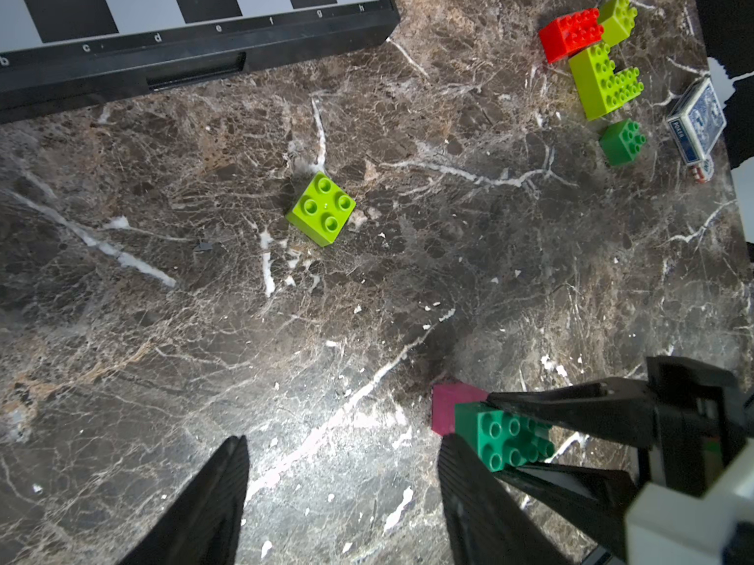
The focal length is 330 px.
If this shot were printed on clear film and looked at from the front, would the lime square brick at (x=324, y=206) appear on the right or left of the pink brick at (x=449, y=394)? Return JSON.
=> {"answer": "left"}
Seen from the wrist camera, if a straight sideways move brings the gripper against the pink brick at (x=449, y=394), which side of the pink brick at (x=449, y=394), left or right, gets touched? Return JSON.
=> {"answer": "left"}
